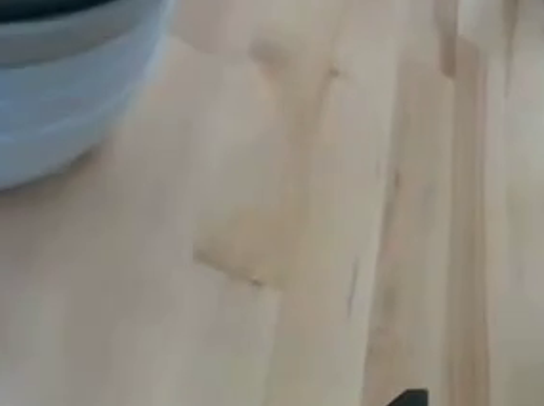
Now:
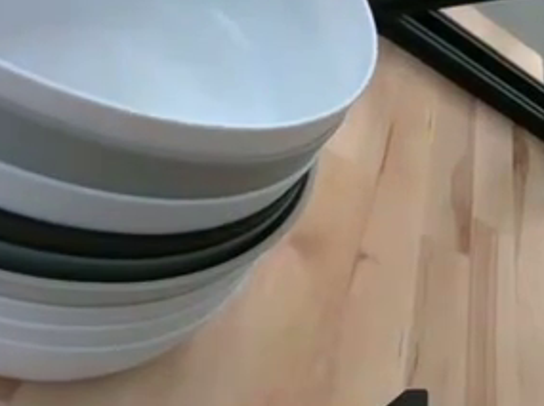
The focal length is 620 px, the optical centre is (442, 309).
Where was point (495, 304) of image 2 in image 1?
[483, 130]
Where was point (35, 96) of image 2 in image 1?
out of view
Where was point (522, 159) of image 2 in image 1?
out of view
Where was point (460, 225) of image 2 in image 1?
[444, 46]
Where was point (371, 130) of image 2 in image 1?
out of view
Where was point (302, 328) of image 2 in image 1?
[268, 147]
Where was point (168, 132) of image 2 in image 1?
out of view
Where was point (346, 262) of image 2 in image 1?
[315, 79]
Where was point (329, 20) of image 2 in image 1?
out of view
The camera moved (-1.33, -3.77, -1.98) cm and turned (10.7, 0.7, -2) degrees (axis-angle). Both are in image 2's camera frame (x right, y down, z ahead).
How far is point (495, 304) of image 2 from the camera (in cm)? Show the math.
Same point in image 1: (483, 130)
Lens distortion: small
Without the rotation = (483, 130) rotated by (-10.7, -0.7, 2) degrees = (478, 252)
Shift in y = 252 - 304 = -52 px
Pixels from centre = 252 - 309 = -57 px
Depth = (focal length × move down - pixels from centre × move ahead) / shift = (620 × (-3.77) - (-57) × (-1.98)) / (-52) = (-2337.4 - 112.86) / (-52) = -2450.26 / (-52) = 47.1 cm
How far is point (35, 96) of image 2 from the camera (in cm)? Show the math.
Same point in image 1: out of view, so can't triangulate
Estimated depth ≈ 12.6 cm
